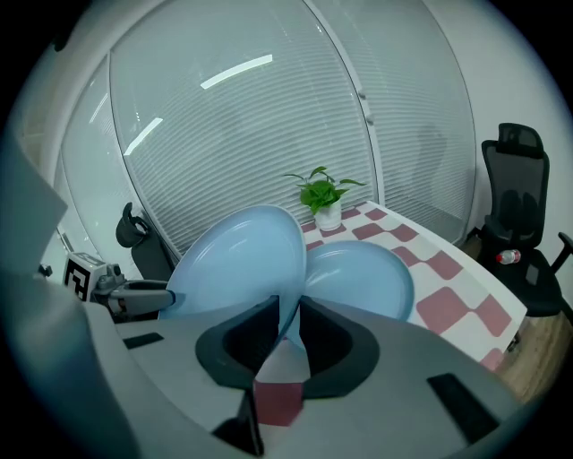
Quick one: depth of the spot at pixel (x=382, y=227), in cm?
Its depth is about 35.7 cm.
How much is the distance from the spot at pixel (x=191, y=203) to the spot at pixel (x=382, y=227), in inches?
Close to 30.0 in.
